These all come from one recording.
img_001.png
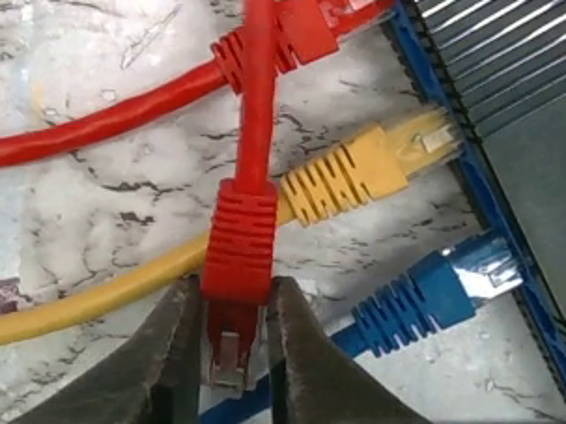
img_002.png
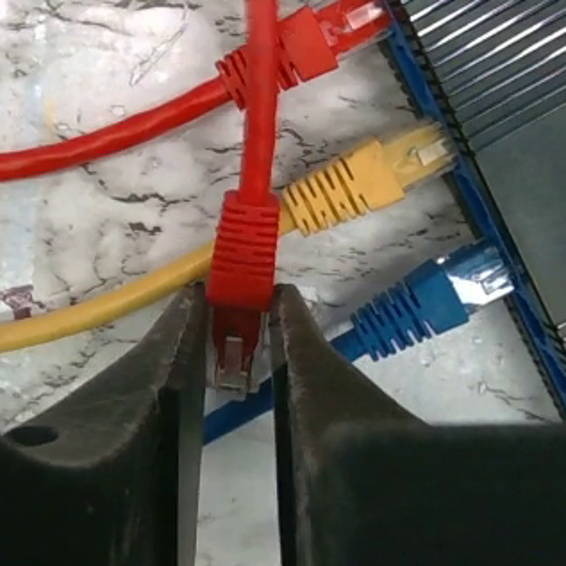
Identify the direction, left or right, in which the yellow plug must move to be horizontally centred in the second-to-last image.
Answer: left
